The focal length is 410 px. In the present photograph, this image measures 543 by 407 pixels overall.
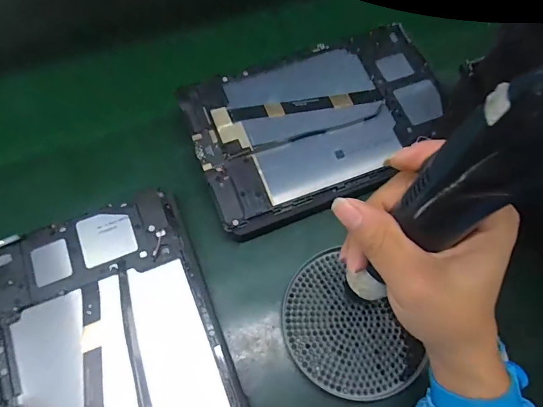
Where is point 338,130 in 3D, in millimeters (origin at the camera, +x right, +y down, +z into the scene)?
(61, -66, 369)

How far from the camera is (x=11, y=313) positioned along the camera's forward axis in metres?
0.296

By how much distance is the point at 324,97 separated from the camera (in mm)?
380

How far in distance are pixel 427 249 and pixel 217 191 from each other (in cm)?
19.1

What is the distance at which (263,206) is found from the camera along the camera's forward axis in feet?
1.104

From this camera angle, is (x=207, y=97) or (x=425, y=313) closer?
(x=425, y=313)

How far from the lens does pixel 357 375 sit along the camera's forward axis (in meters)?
0.306

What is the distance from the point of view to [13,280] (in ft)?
1.005

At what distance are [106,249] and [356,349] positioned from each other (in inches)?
8.22

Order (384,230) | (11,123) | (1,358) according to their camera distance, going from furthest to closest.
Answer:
1. (11,123)
2. (1,358)
3. (384,230)

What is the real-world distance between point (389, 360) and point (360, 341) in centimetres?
2.5

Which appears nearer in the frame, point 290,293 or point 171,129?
point 290,293

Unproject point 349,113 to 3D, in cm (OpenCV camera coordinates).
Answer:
(7.2, -8.3, 37.4)

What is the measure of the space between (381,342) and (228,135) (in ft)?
0.702

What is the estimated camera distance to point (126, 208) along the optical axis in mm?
332

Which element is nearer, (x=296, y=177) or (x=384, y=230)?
(x=384, y=230)

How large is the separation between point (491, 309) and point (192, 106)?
0.934 ft

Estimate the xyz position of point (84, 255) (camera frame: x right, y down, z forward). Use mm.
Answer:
(-146, 40, 316)

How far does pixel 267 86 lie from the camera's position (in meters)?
0.381

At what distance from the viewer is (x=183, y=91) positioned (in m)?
0.373

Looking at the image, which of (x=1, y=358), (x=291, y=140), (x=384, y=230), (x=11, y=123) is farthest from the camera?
(x=11, y=123)

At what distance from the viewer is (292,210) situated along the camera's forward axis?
338mm

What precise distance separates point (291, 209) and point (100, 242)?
0.154 meters
